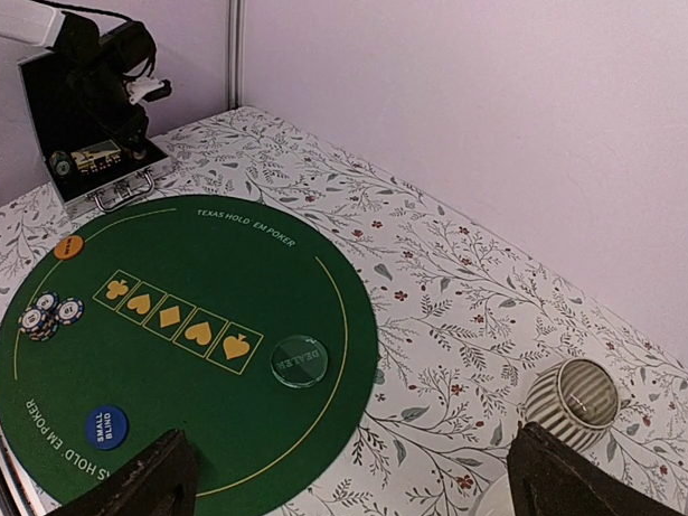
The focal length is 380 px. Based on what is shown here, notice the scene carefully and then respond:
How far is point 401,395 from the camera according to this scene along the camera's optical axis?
37.9 centimetres

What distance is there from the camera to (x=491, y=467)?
325 mm

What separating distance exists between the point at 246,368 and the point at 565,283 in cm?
48.7

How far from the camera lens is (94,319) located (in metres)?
0.385

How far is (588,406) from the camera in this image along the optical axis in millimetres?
336

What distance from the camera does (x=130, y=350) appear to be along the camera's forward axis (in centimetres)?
36.6

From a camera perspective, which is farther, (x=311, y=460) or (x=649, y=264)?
(x=649, y=264)

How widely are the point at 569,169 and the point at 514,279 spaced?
0.597 ft

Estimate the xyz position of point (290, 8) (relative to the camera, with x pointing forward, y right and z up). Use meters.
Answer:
(0.649, -0.109, 0.501)

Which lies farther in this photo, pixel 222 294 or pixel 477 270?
pixel 477 270

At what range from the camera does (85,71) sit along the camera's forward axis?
40.4 centimetres

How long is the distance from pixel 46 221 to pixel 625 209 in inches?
34.85

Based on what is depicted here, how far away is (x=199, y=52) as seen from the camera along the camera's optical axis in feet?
2.428

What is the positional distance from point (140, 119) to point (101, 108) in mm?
79

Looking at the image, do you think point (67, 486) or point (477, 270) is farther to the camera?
point (477, 270)

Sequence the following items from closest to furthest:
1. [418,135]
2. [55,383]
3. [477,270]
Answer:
1. [55,383]
2. [477,270]
3. [418,135]

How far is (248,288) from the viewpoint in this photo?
45.6 centimetres

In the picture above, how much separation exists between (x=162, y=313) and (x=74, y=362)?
0.402 feet

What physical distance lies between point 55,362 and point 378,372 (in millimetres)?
369

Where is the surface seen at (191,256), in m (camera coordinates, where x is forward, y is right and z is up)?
(0.481, -0.202, 0.001)

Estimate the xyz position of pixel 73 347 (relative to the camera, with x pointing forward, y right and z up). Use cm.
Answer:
(35.4, -31.0, -10.2)

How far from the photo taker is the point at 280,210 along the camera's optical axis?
22.73 inches

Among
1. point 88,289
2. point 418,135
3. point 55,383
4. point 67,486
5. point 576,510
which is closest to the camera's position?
point 576,510
